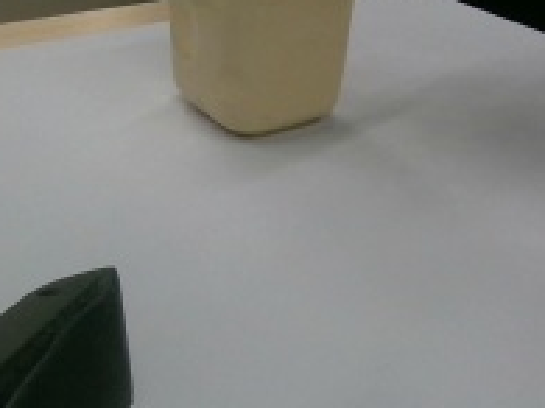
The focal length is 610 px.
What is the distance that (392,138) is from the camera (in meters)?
0.370

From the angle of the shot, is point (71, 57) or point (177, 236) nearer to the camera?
point (177, 236)

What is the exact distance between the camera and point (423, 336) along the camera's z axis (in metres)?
0.232

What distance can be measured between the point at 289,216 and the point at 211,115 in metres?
0.093

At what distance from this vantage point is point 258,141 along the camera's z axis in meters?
0.354

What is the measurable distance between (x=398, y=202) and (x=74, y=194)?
0.158 m

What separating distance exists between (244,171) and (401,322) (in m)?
0.126

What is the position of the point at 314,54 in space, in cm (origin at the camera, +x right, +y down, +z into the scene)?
(2.4, -8.2, 34.2)

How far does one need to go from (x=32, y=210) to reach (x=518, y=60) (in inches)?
16.09

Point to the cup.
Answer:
(264, 23)

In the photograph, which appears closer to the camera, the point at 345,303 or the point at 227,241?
the point at 345,303

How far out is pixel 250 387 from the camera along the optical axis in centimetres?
20.8

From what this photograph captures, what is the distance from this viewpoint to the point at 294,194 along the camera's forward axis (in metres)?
0.311

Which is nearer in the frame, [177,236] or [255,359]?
[255,359]

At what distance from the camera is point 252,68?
0.328 m

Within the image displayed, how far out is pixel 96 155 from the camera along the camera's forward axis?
1.072 feet

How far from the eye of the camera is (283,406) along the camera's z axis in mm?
202

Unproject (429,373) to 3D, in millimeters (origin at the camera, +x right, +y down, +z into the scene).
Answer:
(58, 63, 217)
